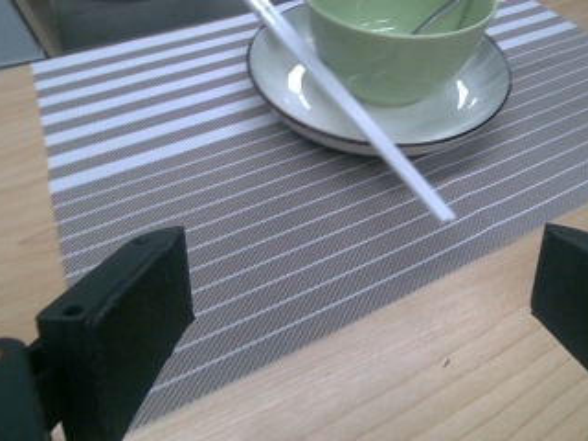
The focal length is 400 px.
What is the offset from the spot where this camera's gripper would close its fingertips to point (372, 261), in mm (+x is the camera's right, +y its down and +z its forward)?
(25, 15, 100)

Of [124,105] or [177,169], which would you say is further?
[124,105]

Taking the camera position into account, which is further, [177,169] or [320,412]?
[177,169]

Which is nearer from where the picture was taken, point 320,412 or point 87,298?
point 87,298

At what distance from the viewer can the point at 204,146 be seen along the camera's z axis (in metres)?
0.270

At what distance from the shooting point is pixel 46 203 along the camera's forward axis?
9.66 inches

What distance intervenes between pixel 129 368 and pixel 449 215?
0.518ft

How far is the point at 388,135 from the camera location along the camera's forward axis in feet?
0.850

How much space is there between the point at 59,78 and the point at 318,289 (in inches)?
10.57

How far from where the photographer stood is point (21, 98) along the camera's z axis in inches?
12.06

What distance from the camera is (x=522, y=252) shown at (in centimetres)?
21.2

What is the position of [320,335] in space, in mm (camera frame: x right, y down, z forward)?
(13, 55, 190)

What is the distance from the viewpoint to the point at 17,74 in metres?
0.324

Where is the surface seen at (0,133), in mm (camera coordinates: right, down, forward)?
(-199, -60, 284)

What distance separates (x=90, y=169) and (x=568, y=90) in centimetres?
35.0

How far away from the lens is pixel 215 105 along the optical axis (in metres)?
0.294

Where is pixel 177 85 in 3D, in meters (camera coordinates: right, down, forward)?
(-0.088, -0.103, 0.310)

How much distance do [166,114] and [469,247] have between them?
22.1cm

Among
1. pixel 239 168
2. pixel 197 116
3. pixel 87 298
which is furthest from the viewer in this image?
pixel 197 116

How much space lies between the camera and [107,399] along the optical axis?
0.066 m

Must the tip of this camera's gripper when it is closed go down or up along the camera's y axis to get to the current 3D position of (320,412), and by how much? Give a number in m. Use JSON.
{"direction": "down", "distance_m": 0.076}

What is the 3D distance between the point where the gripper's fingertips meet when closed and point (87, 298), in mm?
69

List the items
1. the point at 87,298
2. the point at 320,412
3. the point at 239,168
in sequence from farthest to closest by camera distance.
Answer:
the point at 239,168, the point at 320,412, the point at 87,298

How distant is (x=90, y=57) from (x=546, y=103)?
14.25 inches

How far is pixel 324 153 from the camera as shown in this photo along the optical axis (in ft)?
0.858

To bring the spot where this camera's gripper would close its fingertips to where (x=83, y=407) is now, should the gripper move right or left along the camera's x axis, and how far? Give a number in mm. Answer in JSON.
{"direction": "left", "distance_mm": 50}

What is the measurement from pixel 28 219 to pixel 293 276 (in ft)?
0.517
